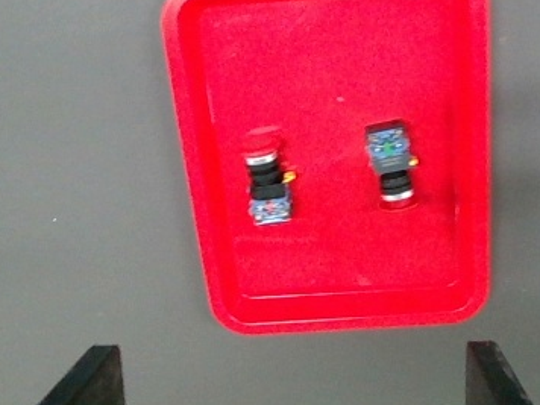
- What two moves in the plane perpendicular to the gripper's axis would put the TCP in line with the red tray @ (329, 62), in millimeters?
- 6 mm to the right, 115 mm up
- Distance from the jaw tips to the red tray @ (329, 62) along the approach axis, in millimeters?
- approx. 358 mm
